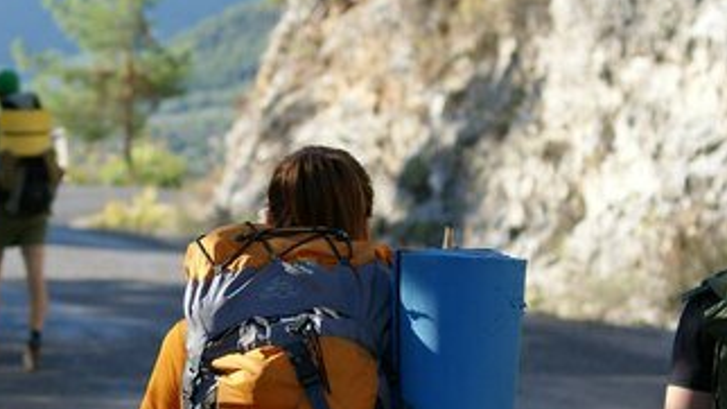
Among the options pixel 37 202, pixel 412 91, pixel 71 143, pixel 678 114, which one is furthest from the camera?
pixel 71 143

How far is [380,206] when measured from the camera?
2183 cm

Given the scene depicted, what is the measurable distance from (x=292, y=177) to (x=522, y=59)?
17736mm

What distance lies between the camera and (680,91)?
1770 cm

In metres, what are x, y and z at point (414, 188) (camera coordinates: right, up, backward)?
(0.62, 0.19, -21.34)

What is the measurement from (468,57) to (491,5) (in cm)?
74

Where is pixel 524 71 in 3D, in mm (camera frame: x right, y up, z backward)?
(1921, 1593, -20873)

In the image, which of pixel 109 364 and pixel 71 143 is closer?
pixel 109 364

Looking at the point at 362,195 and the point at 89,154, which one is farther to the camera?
the point at 89,154

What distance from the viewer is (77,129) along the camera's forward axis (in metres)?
60.4

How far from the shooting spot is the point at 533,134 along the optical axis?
2004 cm

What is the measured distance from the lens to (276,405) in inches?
124

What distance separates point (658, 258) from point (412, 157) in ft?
20.2

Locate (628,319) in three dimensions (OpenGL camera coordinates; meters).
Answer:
(2.33, -1.02, -15.47)

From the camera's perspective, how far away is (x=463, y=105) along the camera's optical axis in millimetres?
21584

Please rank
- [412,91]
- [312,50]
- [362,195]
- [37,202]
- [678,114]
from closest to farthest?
[362,195] → [37,202] → [678,114] → [412,91] → [312,50]

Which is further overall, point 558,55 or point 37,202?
point 558,55

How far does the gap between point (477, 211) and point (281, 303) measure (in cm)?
1703

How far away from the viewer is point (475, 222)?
20.0 meters

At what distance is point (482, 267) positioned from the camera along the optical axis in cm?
318

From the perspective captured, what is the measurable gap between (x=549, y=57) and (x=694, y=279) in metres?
5.62

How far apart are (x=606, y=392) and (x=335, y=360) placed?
838 centimetres

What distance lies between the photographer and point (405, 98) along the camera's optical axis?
23534 millimetres
